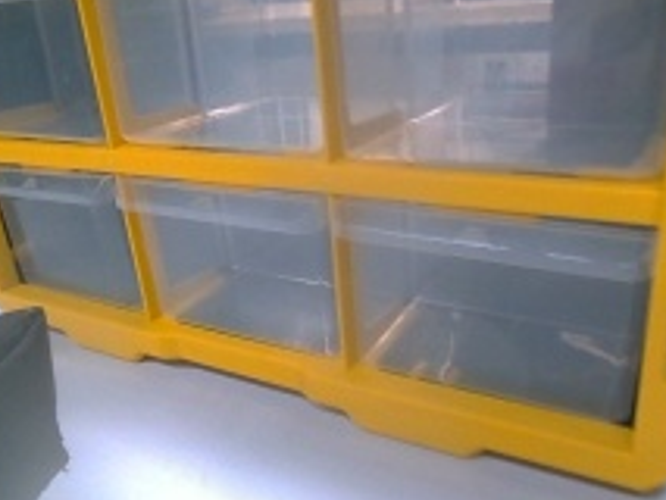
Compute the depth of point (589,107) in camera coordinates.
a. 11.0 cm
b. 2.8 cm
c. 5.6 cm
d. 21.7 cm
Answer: d. 21.7 cm
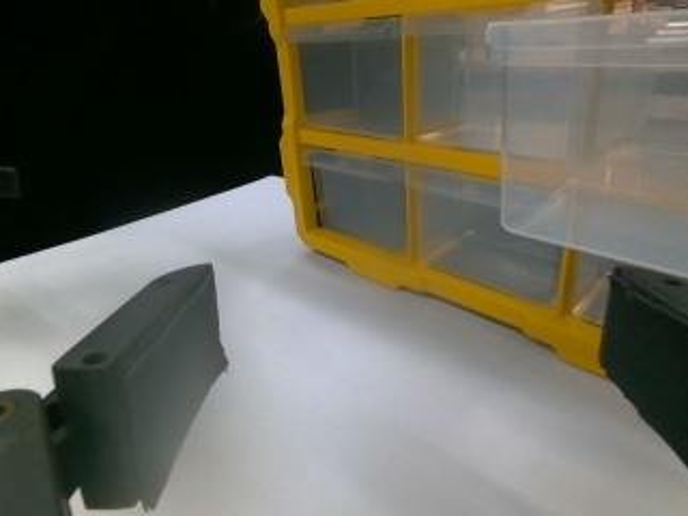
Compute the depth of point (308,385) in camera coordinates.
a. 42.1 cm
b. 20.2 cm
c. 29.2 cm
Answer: c. 29.2 cm
